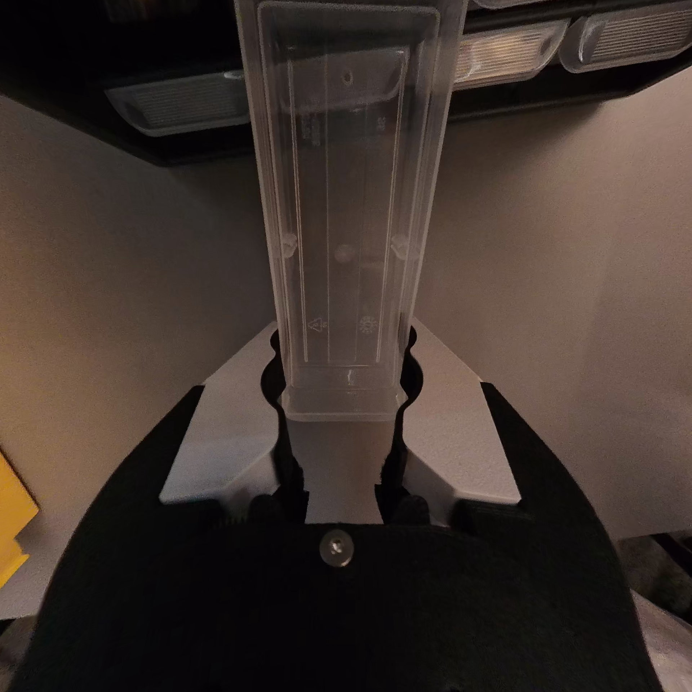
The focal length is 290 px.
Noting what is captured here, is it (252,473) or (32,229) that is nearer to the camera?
(252,473)

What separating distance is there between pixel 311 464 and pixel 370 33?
25.0cm

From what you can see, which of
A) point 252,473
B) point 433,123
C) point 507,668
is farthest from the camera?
point 433,123

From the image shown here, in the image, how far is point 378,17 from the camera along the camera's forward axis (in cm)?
9.0

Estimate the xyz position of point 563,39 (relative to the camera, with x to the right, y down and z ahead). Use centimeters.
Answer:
(8.6, -12.1, 11.5)

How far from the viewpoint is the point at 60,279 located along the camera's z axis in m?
0.184

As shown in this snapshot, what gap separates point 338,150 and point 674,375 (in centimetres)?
29.9

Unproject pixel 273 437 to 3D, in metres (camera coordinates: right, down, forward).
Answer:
(-0.019, 0.023, 0.075)

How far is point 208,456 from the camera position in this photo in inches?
2.76

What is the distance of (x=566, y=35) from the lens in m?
0.113

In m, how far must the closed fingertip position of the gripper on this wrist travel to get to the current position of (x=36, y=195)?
0.193

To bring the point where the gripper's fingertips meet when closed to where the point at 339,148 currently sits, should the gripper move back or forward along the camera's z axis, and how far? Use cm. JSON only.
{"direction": "back", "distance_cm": 3.2}

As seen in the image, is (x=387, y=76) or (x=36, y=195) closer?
(x=387, y=76)

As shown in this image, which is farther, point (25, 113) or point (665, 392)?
point (665, 392)

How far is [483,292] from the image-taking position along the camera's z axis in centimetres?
19.9

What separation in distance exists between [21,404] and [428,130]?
1.017ft

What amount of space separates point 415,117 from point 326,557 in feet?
0.459

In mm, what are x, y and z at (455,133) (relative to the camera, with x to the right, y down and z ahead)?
(63, -123, 168)

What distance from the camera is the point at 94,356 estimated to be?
20.1cm

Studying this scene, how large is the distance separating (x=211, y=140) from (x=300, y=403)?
142 mm

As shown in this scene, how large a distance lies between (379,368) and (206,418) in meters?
0.095

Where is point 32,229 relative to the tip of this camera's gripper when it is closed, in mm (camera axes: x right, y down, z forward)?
(-187, -55, 21)

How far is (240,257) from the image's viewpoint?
7.26 inches

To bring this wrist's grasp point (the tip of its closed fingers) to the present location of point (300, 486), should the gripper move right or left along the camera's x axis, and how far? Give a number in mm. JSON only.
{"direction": "left", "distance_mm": 38}

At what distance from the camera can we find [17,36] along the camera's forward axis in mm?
78

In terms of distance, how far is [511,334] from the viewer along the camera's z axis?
210 mm

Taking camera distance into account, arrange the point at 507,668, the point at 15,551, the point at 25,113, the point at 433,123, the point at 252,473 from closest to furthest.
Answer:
the point at 507,668, the point at 252,473, the point at 433,123, the point at 25,113, the point at 15,551
